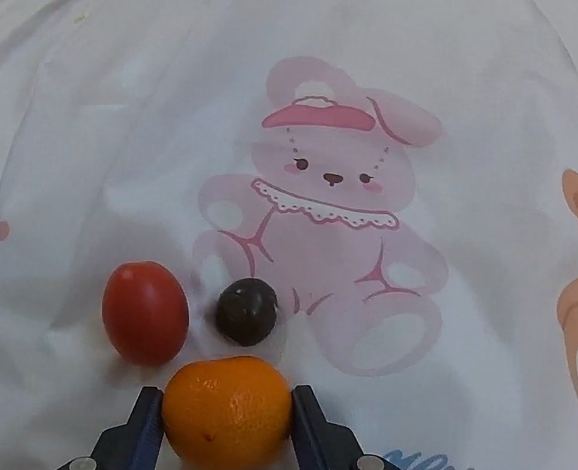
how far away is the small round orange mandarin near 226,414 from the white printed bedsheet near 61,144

About 0.158 m.

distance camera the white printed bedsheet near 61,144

About 0.162 m.

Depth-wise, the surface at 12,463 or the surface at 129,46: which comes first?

The surface at 12,463.

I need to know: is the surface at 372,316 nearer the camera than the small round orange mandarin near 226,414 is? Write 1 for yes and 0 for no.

0

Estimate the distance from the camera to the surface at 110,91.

About 0.177 m.

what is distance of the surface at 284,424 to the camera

About 0.102 m.

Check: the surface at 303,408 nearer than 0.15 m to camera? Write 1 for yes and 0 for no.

1

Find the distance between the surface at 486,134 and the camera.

About 0.173 m.

